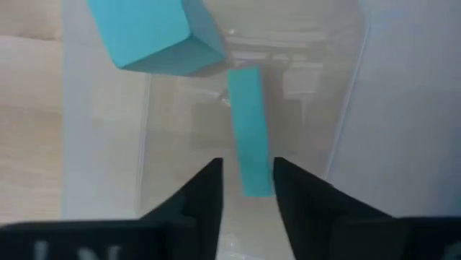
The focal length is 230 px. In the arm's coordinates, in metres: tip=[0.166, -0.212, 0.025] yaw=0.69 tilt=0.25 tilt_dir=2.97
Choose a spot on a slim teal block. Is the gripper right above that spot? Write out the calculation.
Slim teal block: pixel (248, 130)
Where the gripper would land: (252, 165)
Offset right in the picture ≈ -0.002 m
Offset up in the picture ≈ 0.016 m
Picture right, in the arm's axes = (cos(yaw), sin(yaw)) = (cos(0.69), sin(0.69)) = (0.771, 0.637)
Picture up, in the arm's axes = (-sin(yaw), cos(yaw)) = (-0.637, 0.771)
Move = offset right × picture right + offset up × picture up = -0.002 × (0.771, 0.637) + 0.016 × (-0.637, 0.771) = (-0.012, 0.011) m
Goal = tip + move = (0.166, -0.212) + (-0.012, 0.011) = (0.154, -0.201) m
Distance to move = √((-0.012)² + 0.011²) = 0.016 m
Lined up (within 0.02 m)? 0.016 < 0.02, so yes
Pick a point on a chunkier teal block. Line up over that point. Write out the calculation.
Chunkier teal block: pixel (153, 35)
Where the gripper would land: (252, 165)
Offset right in the picture ≈ -0.028 m
Offset up in the picture ≈ 0.053 m
Picture right, in the arm's axes = (cos(yaw), sin(yaw)) = (cos(0.69), sin(0.69)) = (0.771, 0.637)
Picture up, in the arm's axes = (-sin(yaw), cos(yaw)) = (-0.637, 0.771)
Move = offset right × picture right + offset up × picture up = -0.028 × (0.771, 0.637) + 0.053 × (-0.637, 0.771) = (-0.055, 0.023) m
Goal = tip + move = (0.166, -0.212) + (-0.055, 0.023) = (0.111, -0.189) m
Distance to move = √((-0.055)² + 0.023²) = 0.060 m
Already lined up (within 0.02 m)? 0.060 ≥ 0.02, so no
